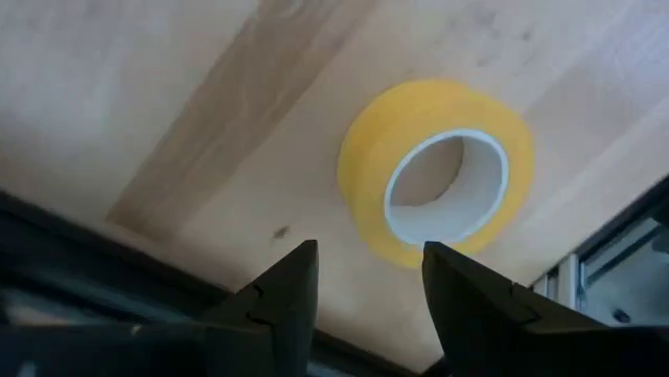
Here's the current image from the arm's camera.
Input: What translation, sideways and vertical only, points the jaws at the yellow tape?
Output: 2 centimetres right / 4 centimetres up
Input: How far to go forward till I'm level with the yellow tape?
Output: ~1 centimetre
